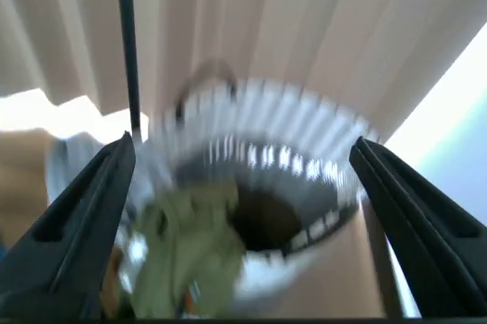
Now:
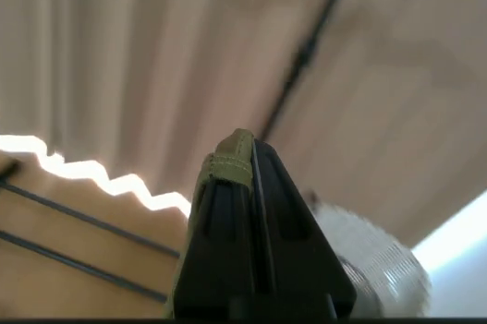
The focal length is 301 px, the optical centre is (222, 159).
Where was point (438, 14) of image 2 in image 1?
out of view
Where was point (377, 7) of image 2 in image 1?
out of view
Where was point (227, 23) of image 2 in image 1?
out of view
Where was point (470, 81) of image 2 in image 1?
out of view
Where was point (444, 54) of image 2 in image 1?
out of view
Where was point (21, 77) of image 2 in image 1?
out of view
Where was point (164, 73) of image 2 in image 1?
out of view
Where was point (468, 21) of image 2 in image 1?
out of view
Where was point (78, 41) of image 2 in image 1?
out of view
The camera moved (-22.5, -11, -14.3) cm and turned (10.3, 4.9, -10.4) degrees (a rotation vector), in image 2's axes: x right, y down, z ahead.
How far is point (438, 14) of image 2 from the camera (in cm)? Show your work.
In image 1: out of view, so can't triangulate
Depth by eye ≈ 73.9 cm
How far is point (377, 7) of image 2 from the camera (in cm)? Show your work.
In image 1: out of view, so can't triangulate
Depth by eye ≈ 73.8 cm
